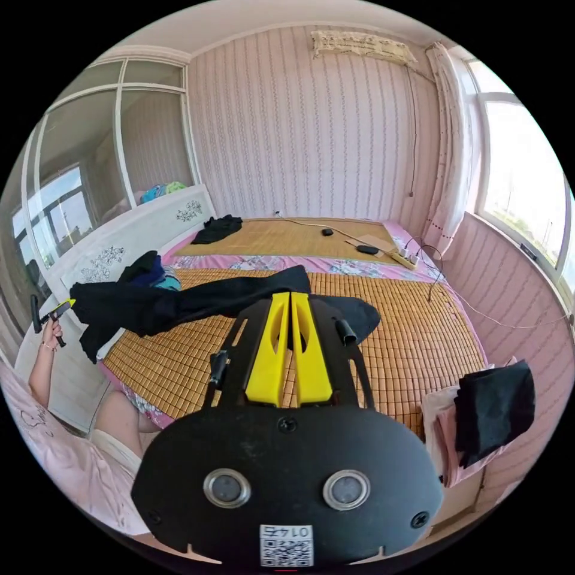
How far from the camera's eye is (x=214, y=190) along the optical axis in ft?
5.769

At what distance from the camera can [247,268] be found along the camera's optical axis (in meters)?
1.039

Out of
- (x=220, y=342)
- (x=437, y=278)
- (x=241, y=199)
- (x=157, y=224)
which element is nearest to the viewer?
(x=220, y=342)

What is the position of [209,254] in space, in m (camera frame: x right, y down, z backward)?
(-0.640, -0.319, -1.259)

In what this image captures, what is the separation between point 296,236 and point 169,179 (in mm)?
1993

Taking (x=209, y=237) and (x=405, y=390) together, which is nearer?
(x=405, y=390)

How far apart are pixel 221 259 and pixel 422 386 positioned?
4.427ft

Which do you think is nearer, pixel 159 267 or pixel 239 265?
pixel 159 267

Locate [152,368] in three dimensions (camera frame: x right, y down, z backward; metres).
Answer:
(-0.575, 0.310, -0.531)

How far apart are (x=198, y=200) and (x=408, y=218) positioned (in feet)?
7.967

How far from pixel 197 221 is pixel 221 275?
1.165 m

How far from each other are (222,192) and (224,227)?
23.64 inches

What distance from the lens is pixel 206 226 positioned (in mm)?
1671

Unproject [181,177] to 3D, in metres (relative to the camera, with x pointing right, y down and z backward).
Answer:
(-1.389, -1.502, -1.597)

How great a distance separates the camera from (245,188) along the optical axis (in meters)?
1.713

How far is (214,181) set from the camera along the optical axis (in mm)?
1688

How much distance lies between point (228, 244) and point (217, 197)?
3.209 ft

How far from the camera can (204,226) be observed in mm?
1767

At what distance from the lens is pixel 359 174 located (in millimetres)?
1384

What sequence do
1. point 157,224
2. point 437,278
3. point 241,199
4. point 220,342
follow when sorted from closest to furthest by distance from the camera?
point 220,342 → point 437,278 → point 157,224 → point 241,199

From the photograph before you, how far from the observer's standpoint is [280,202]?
5.761 ft

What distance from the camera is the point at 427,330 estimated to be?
56.7 centimetres
